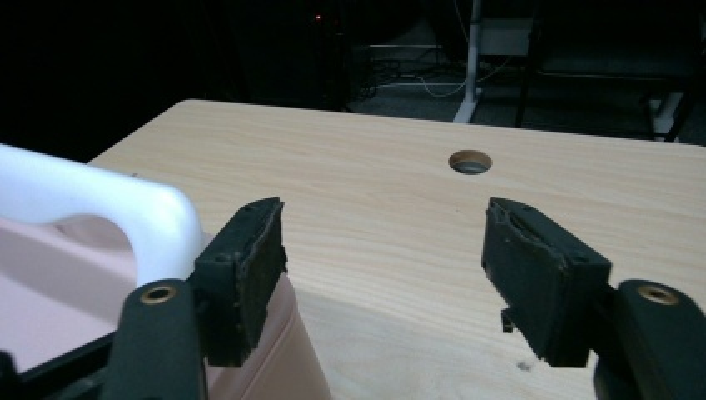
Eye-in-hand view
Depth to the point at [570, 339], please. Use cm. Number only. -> 6.9
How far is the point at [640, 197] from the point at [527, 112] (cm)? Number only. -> 139.5
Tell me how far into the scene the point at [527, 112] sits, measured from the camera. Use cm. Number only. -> 159.8
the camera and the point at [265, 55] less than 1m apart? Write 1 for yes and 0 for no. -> 0
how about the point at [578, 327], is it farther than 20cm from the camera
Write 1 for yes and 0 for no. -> 0
